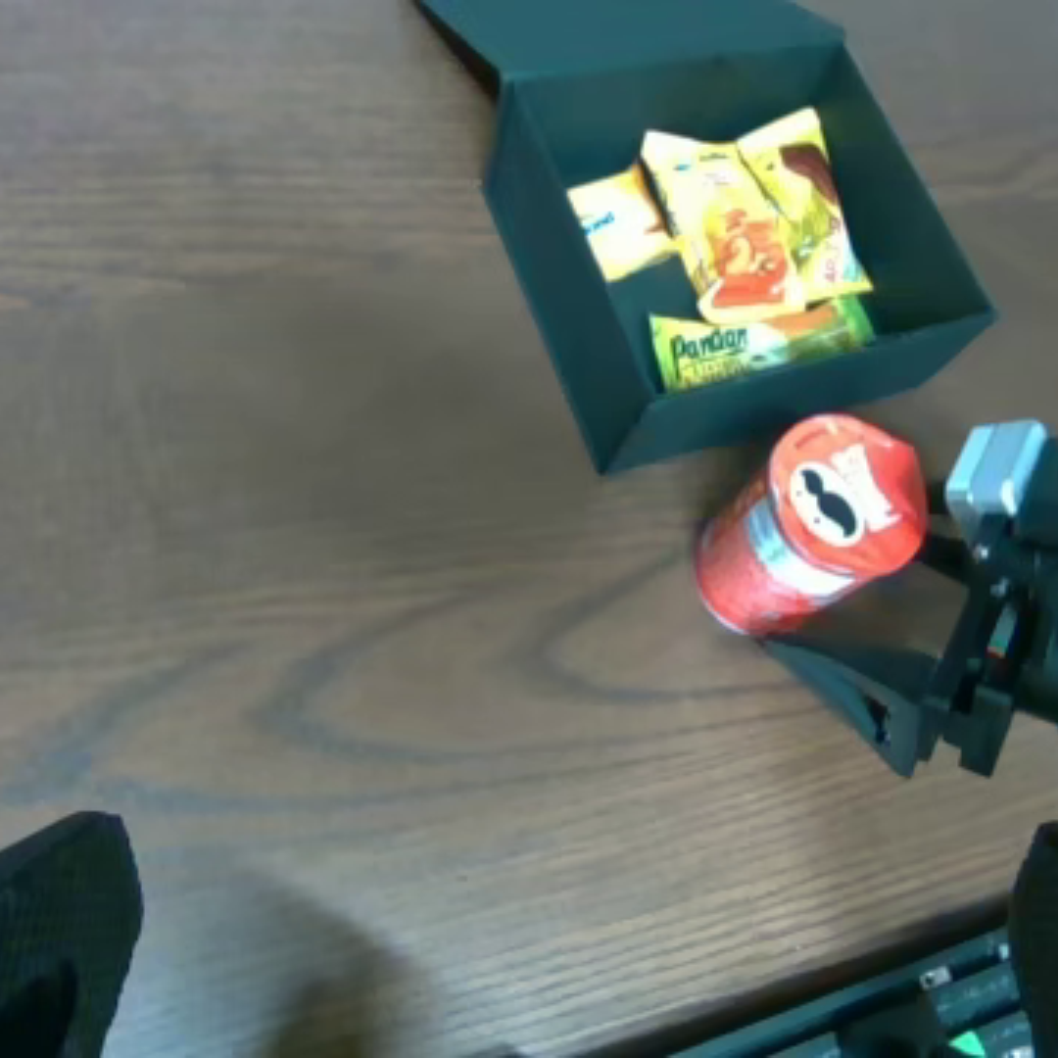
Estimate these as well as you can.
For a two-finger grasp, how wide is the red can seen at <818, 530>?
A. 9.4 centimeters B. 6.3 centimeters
B
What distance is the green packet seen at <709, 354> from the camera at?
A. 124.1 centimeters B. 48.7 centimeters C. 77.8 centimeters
B
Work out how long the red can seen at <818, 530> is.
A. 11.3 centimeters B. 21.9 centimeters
A
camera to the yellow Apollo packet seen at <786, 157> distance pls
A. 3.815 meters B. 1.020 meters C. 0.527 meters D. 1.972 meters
C
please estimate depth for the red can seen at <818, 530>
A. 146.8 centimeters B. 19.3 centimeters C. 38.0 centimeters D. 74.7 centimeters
C
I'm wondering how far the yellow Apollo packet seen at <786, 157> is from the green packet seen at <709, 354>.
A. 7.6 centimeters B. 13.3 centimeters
B
